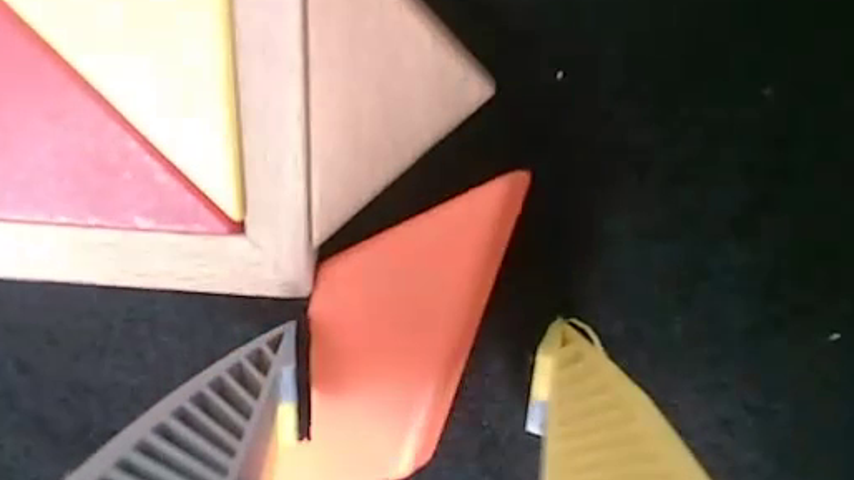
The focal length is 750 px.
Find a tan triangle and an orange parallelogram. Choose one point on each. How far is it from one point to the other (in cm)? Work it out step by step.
Tan triangle: pixel (371, 67), depth ≈ 10.4 cm
Orange parallelogram: pixel (404, 324), depth ≈ 11.8 cm
Gap in the image plane ≈ 3.8 cm
Depth gap = 11.8 - 10.4 = 1.4 cm
Straight-line distance = sqrt(gap in the image plane^2 + depth gap^2) = sqrt(3.8^2 + 1.4^2) = 4.0 cm
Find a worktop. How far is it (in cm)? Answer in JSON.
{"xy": [695, 92], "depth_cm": 10.2}
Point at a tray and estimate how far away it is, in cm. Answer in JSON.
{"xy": [266, 92], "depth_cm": 10.7}
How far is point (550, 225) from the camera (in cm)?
11.2
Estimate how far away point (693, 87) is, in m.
0.102
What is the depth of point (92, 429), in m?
0.141
